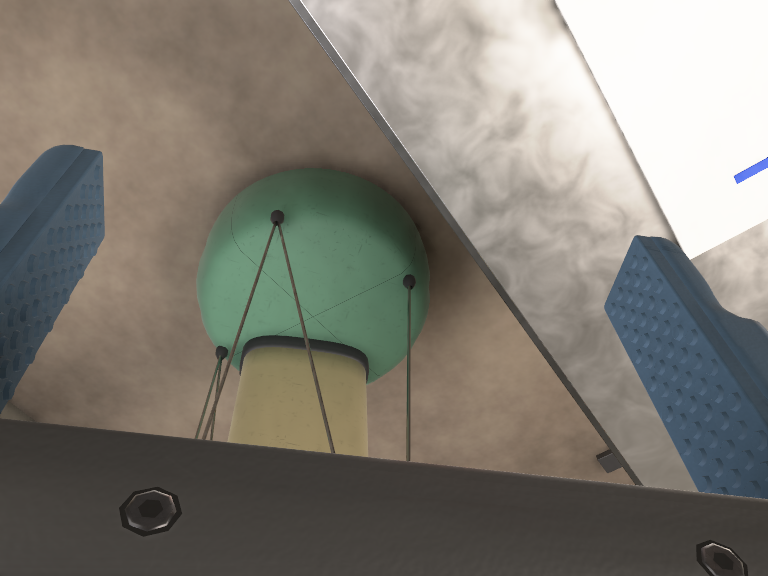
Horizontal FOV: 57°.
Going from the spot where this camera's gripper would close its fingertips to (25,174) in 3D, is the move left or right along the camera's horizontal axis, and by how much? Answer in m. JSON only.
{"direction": "left", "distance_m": 0.061}

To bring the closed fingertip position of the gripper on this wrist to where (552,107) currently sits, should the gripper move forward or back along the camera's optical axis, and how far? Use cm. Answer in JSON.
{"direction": "forward", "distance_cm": 58.8}

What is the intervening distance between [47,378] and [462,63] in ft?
5.323

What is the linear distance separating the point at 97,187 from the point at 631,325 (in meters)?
0.112

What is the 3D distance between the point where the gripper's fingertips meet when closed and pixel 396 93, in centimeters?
60.3

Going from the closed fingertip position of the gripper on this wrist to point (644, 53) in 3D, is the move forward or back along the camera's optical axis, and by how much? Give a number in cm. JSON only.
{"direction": "forward", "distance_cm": 54.7}

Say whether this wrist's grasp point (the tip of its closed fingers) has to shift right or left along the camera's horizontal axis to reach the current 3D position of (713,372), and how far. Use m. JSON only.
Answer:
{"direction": "right", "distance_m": 0.057}

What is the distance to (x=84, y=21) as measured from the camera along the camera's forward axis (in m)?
1.415

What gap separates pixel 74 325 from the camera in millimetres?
1821

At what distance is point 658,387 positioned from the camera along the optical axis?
135mm

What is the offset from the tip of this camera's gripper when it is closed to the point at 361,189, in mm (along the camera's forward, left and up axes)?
(1389, 47, 202)

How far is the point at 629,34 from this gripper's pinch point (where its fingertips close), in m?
0.632

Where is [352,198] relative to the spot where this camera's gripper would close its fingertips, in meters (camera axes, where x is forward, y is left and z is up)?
(1.344, 0.064, 0.177)

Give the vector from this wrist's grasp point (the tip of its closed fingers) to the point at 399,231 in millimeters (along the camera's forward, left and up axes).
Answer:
(1370, -35, 109)

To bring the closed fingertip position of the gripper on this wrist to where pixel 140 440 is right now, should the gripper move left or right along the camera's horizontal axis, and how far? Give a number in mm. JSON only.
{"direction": "left", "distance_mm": 20}

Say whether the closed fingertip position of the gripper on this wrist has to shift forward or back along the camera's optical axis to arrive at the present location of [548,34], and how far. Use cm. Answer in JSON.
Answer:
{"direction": "forward", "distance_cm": 54.6}

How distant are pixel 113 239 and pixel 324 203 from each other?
0.568 m

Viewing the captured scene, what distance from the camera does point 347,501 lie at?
0.062 m

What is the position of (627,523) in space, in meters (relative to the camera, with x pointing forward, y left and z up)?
(0.066, -0.023, -0.022)

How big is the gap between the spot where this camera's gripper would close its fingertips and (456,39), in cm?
59.8
